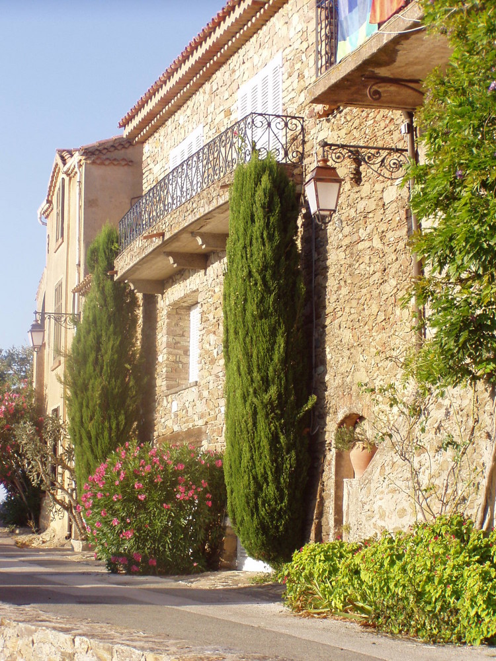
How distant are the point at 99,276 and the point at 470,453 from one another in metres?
11.3

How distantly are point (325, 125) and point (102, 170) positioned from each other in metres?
9.23

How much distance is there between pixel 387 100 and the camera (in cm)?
988

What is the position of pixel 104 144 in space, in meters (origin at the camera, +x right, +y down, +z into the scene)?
(-3.22, -4.17, 20.53)

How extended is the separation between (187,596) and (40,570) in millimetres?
3982

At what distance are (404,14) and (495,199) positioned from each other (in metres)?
2.88

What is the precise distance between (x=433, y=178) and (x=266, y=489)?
595cm

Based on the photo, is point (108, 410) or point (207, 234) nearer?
point (207, 234)

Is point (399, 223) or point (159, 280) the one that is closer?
point (399, 223)

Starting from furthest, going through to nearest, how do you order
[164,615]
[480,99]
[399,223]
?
[399,223], [164,615], [480,99]

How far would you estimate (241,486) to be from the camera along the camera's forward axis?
38.8ft

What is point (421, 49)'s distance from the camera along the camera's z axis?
8.79m

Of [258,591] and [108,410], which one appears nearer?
[258,591]

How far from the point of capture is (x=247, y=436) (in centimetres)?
1180

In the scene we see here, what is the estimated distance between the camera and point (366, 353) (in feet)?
36.6

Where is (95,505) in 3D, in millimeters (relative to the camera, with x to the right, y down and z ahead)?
(-2188, 2511, 13164)

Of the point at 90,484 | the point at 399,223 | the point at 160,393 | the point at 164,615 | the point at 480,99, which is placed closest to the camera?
the point at 480,99

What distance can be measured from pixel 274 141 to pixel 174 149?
15.1 feet

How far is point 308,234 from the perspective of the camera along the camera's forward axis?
41.6ft

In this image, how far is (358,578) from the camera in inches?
317

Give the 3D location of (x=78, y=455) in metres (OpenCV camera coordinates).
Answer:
(-3.27, 2.41, 17.66)

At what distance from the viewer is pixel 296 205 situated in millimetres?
12445

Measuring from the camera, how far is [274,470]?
11.6 metres
